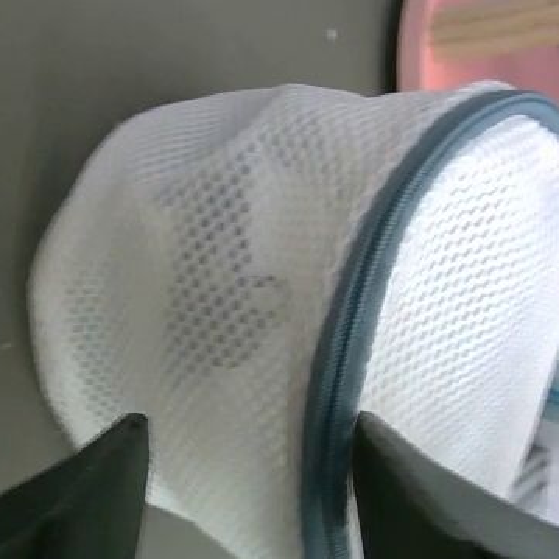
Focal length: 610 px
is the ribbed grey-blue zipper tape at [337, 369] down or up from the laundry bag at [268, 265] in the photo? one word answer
Down
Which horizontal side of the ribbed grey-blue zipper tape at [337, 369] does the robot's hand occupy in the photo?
Left
